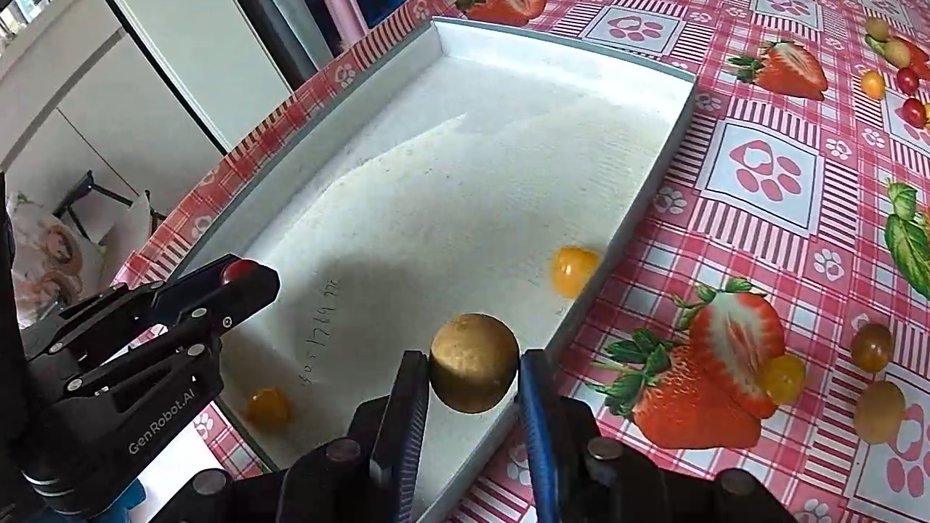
1. Toward the tray @ <427, 197>, how far does the brown round fruit @ <475, 348> need to go in each camera direction: left/right, up/down, forward/back?
1) 2.6 centimeters right / 5.6 centimeters up / 14.4 centimeters forward
2) 2.6 centimeters right / 5.6 centimeters down / 14.4 centimeters forward
3) 2.6 centimeters left / 5.6 centimeters up / 14.4 centimeters forward
4) 2.6 centimeters left / 5.6 centimeters down / 14.4 centimeters forward
3
2. Is the brown round fruit @ <475, 348> too wide for gripper fingers that max out at 4 centimeters?
1) No
2) Yes
1
